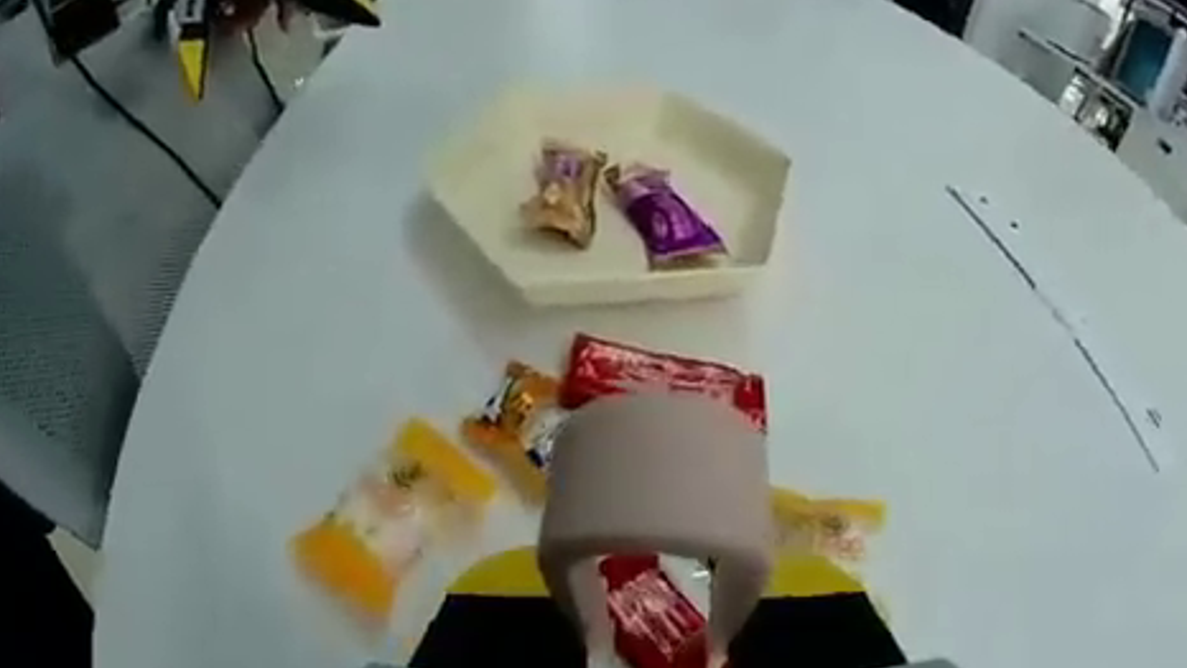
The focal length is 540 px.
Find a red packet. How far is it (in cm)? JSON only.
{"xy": [602, 368], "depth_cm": 22.1}
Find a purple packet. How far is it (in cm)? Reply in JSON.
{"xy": [676, 235], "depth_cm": 28.1}
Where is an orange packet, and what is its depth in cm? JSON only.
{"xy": [421, 495], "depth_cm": 17.0}
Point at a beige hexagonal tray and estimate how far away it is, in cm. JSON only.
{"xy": [727, 167], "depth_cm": 35.1}
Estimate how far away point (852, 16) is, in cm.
88.3
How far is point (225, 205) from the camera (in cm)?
29.1
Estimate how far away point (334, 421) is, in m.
0.20
